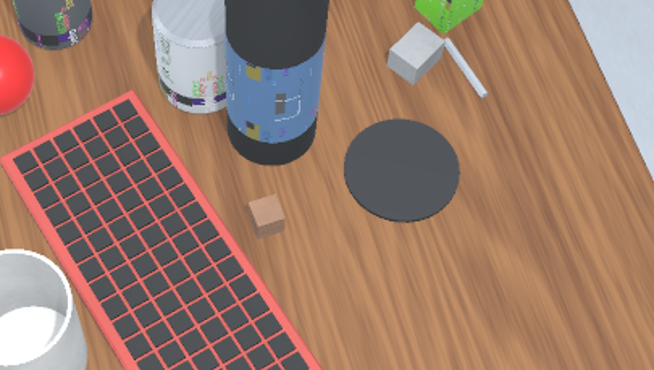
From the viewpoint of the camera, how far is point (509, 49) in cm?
116.7

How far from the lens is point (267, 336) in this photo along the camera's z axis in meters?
1.010

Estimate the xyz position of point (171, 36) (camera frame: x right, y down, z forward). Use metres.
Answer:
(-0.122, -0.117, 1.024)

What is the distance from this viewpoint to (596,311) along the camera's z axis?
1.056 metres

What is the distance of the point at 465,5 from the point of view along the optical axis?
45.48 inches

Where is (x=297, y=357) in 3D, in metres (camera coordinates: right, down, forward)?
(-0.022, 0.132, 1.004)

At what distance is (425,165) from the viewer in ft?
3.619

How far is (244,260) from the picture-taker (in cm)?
104.2

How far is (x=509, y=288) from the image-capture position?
1.060 metres

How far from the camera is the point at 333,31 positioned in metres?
1.165

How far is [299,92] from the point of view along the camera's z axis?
3.301ft
